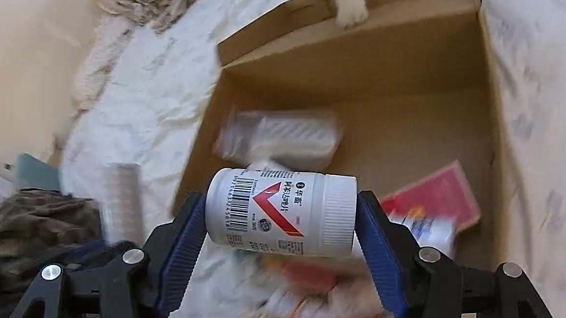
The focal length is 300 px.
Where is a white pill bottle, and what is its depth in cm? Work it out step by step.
Position in the image: (276, 211)
Edges: (205, 206), (355, 218)
Size in the image = √((355 - 205)² + (218 - 206)²) = 150 px
Real size ≈ 5.6 cm
Distance from the camera = focal length · real size / size in the image = 300 · 5.6 / 150 = 11.2 cm
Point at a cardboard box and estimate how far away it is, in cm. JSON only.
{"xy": [405, 82], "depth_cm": 26.3}
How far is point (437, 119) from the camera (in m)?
0.247
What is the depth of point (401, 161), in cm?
25.2
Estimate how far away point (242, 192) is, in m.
0.110
